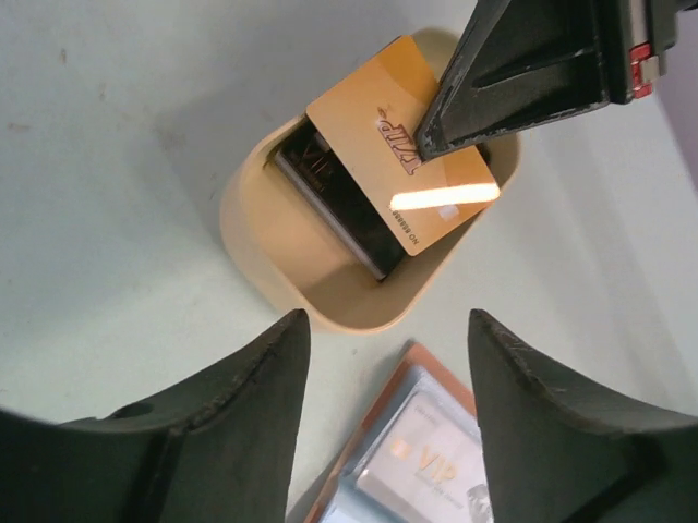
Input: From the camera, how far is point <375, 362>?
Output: 260 mm from the camera.
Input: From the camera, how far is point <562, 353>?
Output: 340 mm from the camera.
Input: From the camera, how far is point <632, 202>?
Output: 423 mm from the camera.
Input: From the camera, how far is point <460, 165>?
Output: 213 mm from the camera.
